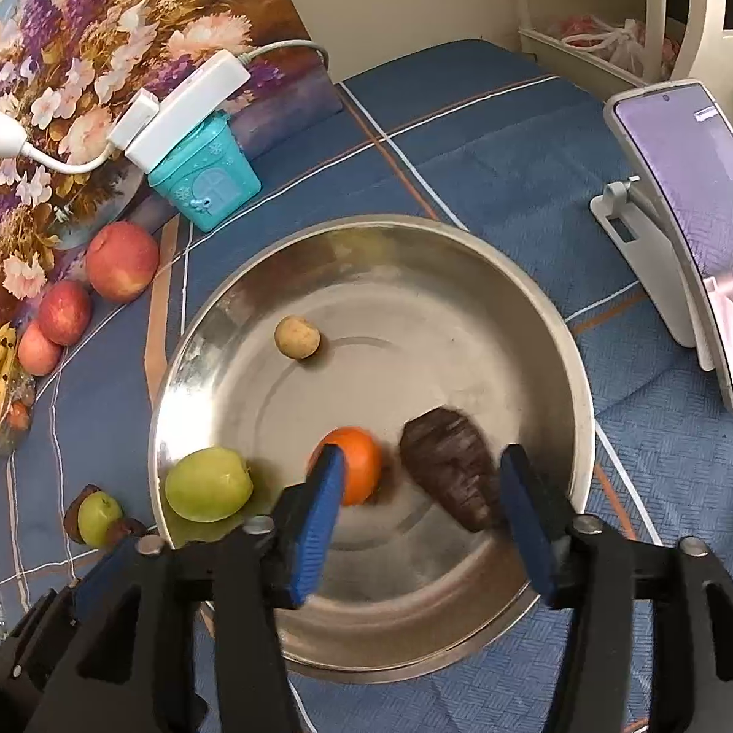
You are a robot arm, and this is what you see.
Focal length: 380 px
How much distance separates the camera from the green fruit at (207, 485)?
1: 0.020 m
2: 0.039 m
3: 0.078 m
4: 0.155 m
4
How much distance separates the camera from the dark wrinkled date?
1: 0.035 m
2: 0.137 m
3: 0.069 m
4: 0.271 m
2
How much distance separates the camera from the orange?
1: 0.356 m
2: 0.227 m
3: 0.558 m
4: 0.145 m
4
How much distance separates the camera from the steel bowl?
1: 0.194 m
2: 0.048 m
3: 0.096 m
1
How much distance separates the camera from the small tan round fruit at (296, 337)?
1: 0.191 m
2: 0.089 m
1
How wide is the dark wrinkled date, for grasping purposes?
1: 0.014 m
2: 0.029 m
2
